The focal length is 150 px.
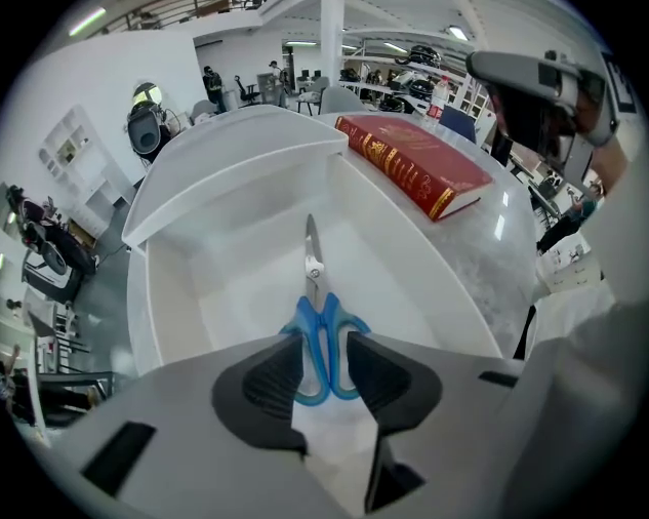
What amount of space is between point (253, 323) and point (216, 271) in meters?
0.060

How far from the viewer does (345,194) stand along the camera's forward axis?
0.134 metres

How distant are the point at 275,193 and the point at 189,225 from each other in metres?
0.073

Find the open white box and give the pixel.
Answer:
(181, 305)

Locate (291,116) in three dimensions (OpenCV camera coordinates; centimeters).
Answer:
(-3.9, -16.9, 14.2)

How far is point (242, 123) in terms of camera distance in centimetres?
13.6

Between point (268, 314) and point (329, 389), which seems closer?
point (329, 389)

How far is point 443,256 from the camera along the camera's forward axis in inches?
6.06

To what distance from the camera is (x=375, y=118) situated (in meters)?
0.258

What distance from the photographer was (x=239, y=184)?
0.302ft

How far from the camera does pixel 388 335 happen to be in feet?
0.354

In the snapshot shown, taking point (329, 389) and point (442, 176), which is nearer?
point (329, 389)

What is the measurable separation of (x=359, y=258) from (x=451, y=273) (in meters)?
0.074

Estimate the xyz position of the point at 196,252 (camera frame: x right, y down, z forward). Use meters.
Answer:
(-0.124, -0.006, 0.126)

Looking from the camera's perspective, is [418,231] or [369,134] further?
[369,134]

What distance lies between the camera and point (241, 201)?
10.8 centimetres

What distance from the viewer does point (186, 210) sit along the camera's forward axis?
0.081 m

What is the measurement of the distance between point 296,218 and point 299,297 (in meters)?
0.078
